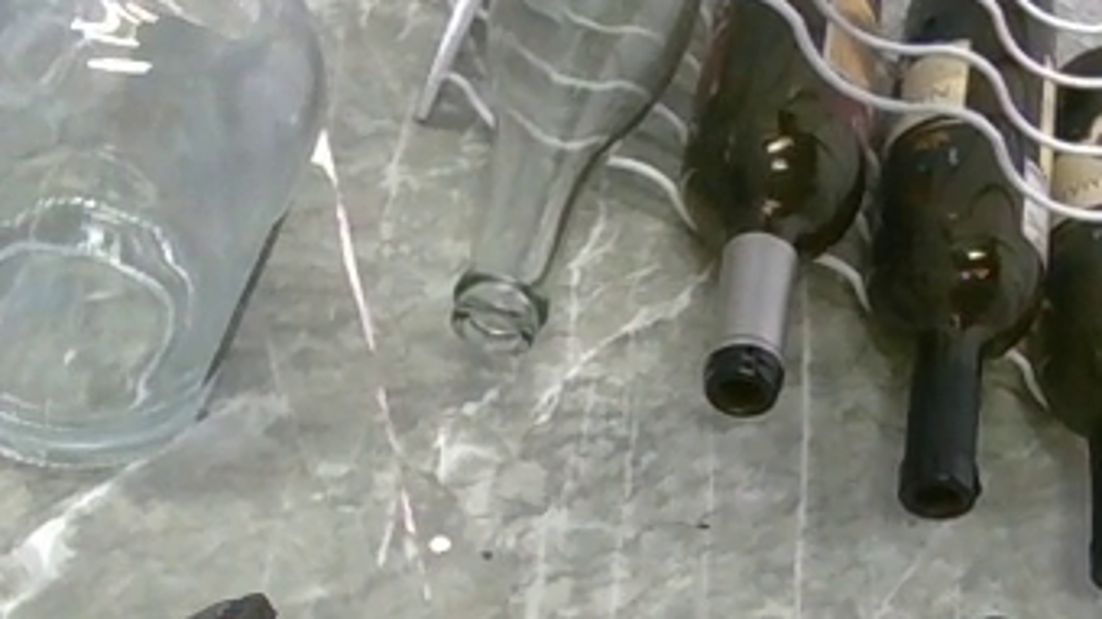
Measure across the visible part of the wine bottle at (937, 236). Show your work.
Actual size ≈ 6.8 cm
Edge pixels: (877, 231), (1042, 246)
Apparent size = √((1042 − 877)² + (246 − 231)²) = 166 px
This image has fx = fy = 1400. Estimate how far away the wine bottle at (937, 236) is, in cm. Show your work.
Distance = focal length × actual size ÷ apparent size = 1400 × 6.8 ÷ 166 = 57.3 cm
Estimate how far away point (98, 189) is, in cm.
32.9
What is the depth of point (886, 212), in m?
0.59
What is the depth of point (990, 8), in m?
0.59
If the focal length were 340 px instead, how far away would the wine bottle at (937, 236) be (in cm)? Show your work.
Distance = focal length × actual size ÷ apparent size = 340 × 6.8 ÷ 166 = 13.9 cm
